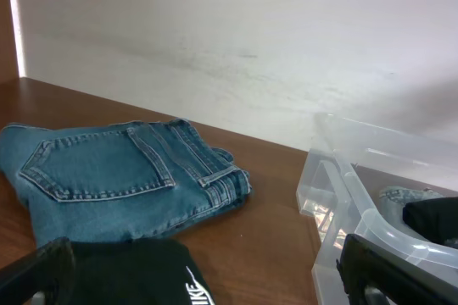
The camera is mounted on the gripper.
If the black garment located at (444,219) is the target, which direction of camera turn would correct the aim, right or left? right
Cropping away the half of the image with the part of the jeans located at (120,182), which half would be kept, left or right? right
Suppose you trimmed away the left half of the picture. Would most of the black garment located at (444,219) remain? yes
